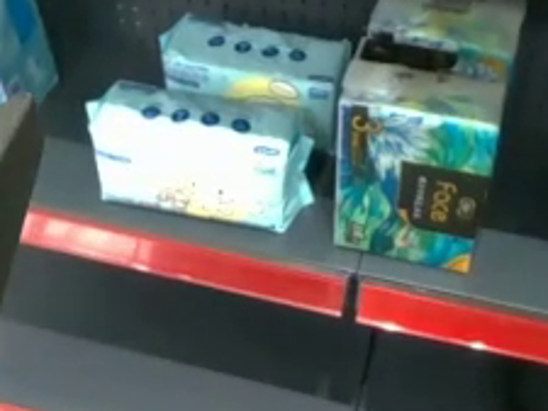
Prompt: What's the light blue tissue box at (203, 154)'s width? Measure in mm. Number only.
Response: 117

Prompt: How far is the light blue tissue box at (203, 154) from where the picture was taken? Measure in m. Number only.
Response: 0.728

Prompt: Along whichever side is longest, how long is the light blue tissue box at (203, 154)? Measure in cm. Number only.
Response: 20.1

